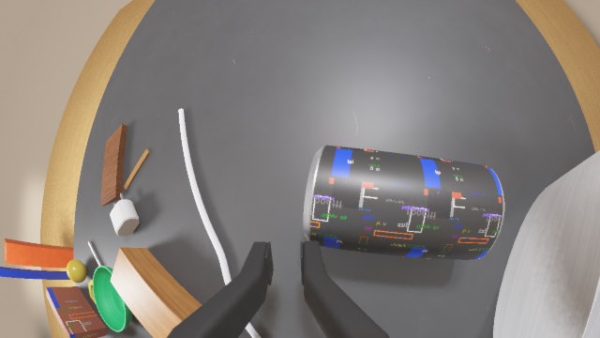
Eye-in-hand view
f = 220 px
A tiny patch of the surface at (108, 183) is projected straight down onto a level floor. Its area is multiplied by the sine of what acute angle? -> 80 degrees
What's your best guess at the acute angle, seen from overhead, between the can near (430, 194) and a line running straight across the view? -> 10 degrees
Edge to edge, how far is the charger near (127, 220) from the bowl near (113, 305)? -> 4.6 cm
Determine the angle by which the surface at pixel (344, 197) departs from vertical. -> 82 degrees
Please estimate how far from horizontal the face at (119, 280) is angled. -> 0 degrees
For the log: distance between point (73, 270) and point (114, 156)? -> 20.0 cm
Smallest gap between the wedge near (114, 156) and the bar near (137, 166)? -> 0.8 cm
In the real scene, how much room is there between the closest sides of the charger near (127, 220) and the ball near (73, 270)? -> 14.2 cm
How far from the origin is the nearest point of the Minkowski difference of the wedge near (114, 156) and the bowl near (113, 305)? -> 9.0 cm
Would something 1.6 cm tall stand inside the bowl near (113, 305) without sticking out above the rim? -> yes
